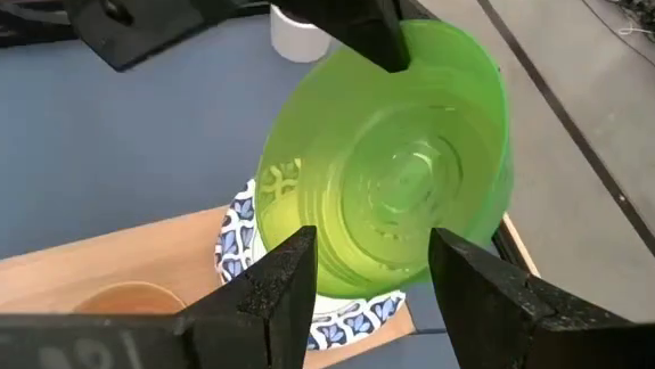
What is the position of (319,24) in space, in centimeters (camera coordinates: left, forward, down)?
(0.3, 15.7, -6.9)

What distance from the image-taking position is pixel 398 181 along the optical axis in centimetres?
19.0

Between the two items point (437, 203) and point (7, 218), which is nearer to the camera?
point (437, 203)

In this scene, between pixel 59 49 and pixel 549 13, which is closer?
pixel 59 49

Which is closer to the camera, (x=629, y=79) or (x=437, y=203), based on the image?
(x=437, y=203)

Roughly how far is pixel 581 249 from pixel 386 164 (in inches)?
70.17

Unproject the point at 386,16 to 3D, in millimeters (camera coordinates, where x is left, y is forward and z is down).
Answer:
(-24, 146, -67)

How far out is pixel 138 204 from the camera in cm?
46.0

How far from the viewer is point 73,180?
0.458 m

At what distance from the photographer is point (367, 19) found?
148mm

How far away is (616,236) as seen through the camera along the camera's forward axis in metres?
1.634

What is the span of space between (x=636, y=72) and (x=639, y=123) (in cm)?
41.1

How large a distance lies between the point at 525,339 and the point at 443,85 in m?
0.128

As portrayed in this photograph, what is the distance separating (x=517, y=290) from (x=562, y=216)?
187.6 centimetres

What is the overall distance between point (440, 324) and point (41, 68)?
63.3 cm

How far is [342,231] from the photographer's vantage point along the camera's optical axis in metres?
0.192

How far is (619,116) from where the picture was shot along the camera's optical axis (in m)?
1.953

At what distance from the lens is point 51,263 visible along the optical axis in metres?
0.369

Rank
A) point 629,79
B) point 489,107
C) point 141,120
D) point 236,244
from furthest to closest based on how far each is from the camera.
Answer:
point 629,79 > point 141,120 > point 236,244 > point 489,107

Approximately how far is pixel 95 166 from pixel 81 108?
9.1cm

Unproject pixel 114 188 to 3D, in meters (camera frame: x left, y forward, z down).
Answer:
(0.263, 0.463, 0.005)

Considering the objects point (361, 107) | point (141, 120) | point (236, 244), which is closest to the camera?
point (361, 107)

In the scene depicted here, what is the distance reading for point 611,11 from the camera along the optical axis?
93.15 inches
